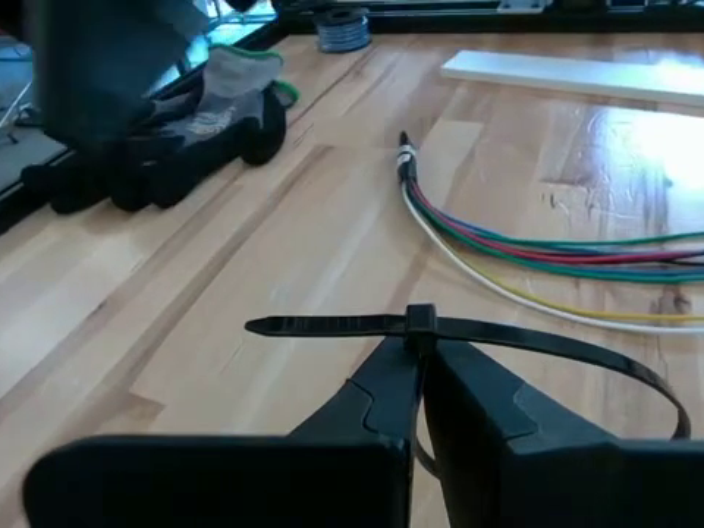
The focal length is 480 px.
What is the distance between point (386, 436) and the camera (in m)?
0.06

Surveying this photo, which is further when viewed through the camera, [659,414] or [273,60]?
[273,60]

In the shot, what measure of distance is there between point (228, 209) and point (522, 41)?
37.2 centimetres

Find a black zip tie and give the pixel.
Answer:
(478, 336)

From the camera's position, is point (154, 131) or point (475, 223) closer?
point (475, 223)

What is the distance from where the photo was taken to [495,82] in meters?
0.43

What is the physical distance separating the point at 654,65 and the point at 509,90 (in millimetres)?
132

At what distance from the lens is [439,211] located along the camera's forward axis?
29.4 centimetres

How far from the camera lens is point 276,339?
0.787 feet

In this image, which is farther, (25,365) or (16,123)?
(16,123)

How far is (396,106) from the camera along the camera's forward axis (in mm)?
425

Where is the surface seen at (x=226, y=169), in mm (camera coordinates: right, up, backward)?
(-100, 75, -382)

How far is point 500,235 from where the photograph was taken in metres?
0.28

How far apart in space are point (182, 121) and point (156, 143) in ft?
0.19

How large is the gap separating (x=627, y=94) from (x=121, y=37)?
391 mm

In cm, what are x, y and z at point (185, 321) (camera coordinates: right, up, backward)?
(-9.0, -3.1, -25.9)

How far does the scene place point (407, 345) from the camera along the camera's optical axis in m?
0.09

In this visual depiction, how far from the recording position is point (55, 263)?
0.32 metres
